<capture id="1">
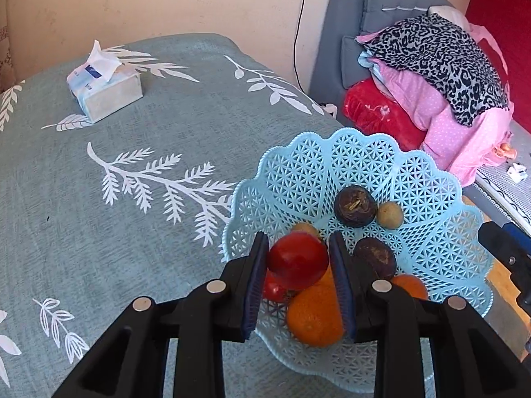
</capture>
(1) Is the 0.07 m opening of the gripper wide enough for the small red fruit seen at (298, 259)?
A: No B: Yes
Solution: B
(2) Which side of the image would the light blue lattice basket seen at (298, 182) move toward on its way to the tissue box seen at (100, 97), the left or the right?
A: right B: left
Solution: B
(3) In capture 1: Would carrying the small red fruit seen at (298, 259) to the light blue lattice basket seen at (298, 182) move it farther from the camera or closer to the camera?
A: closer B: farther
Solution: B
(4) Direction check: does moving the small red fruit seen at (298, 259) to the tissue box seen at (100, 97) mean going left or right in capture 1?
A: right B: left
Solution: B
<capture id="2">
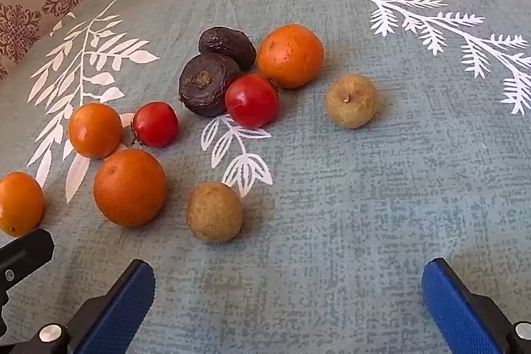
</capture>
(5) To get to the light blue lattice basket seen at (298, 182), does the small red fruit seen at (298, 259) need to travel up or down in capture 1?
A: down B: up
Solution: B
